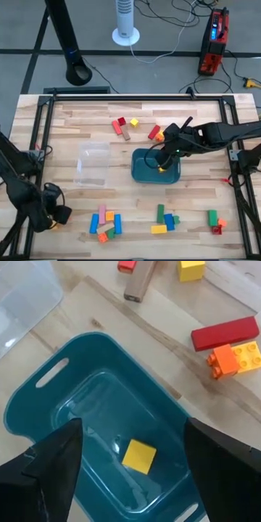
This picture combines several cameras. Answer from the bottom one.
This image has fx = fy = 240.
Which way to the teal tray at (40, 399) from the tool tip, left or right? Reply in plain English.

To bring the tool in line with the teal tray at (40, 399), nudge it left.

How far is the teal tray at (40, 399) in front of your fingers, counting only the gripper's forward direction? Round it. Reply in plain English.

The forward offset of the teal tray at (40, 399) from the gripper's fingertips along the tool axis is 16 cm.

